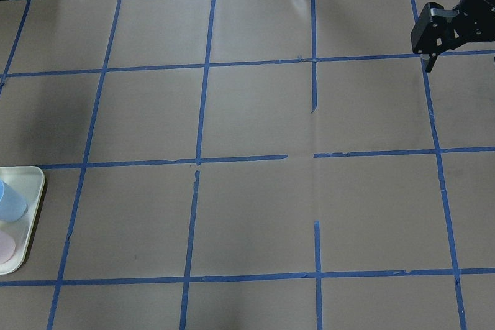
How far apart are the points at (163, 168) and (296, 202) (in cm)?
28.8
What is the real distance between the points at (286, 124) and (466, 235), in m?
0.41
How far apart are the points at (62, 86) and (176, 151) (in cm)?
33.5
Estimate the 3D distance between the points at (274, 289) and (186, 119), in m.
0.41
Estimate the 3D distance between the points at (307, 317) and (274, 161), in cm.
30.7
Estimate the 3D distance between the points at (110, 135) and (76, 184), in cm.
12.3
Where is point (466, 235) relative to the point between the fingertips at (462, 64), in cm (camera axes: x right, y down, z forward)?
9.4, 26.0, 24.1
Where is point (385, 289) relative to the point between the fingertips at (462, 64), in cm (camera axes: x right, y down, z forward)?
-6.1, 35.0, 20.9
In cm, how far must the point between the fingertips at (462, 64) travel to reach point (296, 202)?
41.3
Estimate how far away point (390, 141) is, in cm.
88.7
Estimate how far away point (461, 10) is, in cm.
45.1
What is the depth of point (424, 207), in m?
0.83
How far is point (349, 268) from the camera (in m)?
0.79
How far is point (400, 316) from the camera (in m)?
0.75
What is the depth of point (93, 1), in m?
1.09
